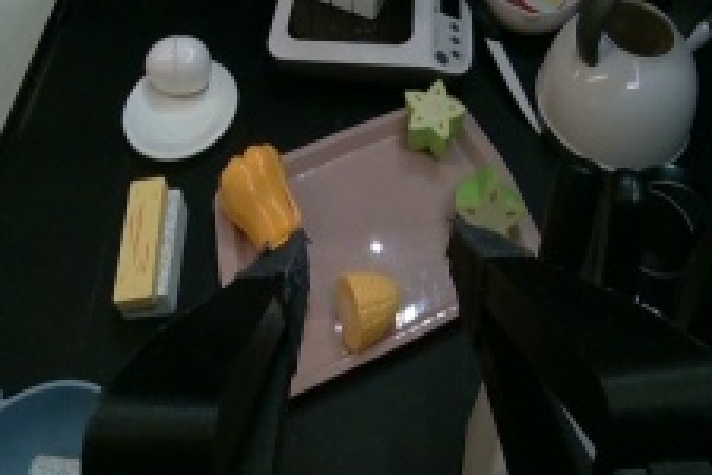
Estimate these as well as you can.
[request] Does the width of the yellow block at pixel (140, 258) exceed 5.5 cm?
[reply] no
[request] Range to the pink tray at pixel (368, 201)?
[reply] 39.9 cm
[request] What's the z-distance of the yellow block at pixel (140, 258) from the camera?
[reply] 34.5 cm
